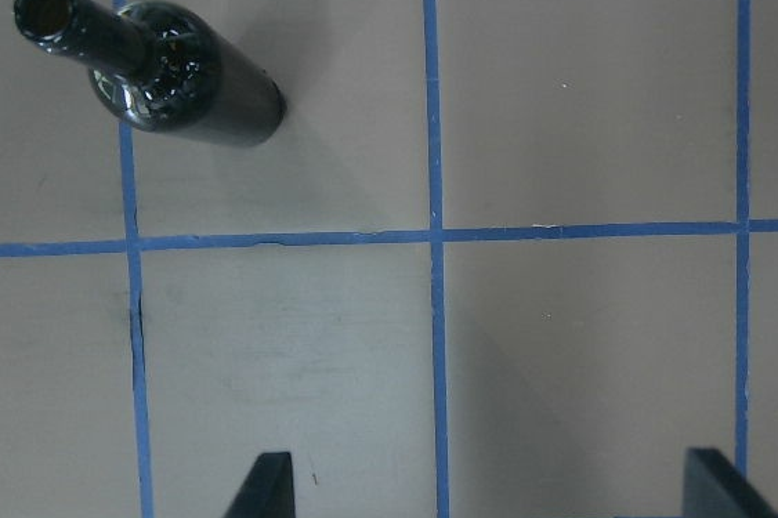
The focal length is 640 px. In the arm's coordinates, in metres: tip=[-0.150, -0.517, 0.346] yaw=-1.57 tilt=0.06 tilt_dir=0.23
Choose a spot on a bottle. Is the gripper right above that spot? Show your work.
Bottle: pixel (162, 71)
Spot straight below the gripper: (457, 287)
Gap right in the picture ≈ -0.151 m
Gap up in the picture ≈ 0.134 m
Picture right, in the arm's axes = (cos(yaw), sin(yaw)) = (cos(-1.57), sin(-1.57)) = (0.001, -1.000)
Picture up, in the arm's axes = (-sin(yaw), cos(yaw)) = (1.000, 0.001)
Move = gap right · picture right + gap up · picture up = -0.151 · (0.001, -1.000) + 0.134 · (1.000, 0.001) = (0.134, 0.151) m
Goal = tip + move = (-0.150, -0.517) + (0.134, 0.151) = (-0.016, -0.366) m
Length of the move = √(0.134² + 0.151²) = 0.202 m
Lined up (within 0.02 m)? 0.202 ≥ 0.02, so no
